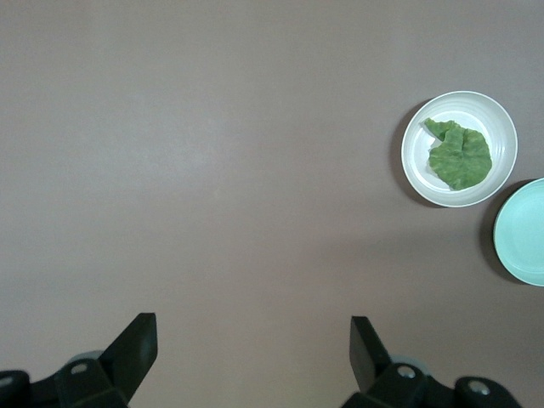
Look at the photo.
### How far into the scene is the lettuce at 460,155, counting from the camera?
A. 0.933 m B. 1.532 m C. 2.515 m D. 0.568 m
D. 0.568 m

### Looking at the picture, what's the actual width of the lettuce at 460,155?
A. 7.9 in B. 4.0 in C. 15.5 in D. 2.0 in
B. 4.0 in

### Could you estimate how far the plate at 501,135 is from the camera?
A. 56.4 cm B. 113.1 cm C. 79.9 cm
A. 56.4 cm

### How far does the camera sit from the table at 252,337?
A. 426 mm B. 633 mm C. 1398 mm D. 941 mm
B. 633 mm

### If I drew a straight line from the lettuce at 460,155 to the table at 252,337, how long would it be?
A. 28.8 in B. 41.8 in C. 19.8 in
C. 19.8 in

